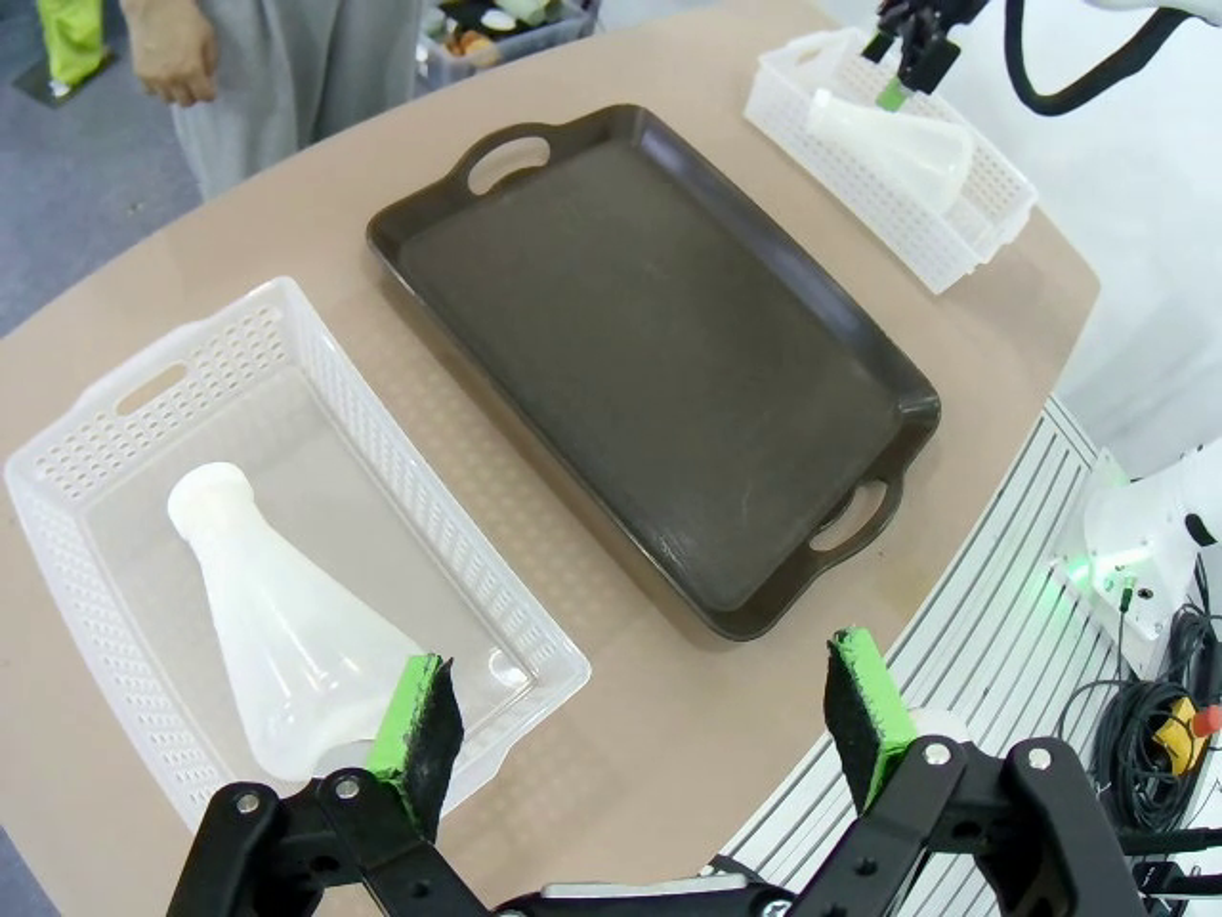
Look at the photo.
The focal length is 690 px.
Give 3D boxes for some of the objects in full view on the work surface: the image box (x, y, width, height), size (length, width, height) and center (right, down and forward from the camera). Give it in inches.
- dark brown serving tray: [369, 105, 570, 535], [16.2, 10.7, 0.9], [1.8, -4.0, 19.8] in

